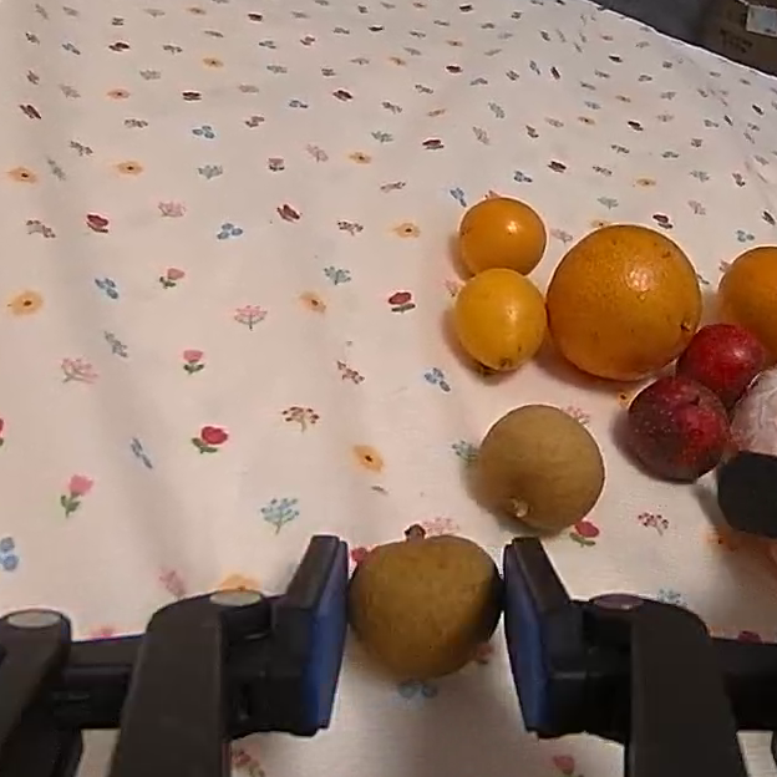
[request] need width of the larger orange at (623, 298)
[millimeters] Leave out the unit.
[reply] 41
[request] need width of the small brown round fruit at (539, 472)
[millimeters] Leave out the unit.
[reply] 28
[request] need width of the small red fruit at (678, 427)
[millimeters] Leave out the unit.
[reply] 25
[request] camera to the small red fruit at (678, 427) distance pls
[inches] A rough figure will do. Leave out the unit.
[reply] 9
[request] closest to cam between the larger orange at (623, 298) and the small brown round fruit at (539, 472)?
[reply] small brown round fruit
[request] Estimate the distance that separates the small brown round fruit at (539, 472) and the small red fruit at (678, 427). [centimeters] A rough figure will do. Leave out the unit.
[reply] 5
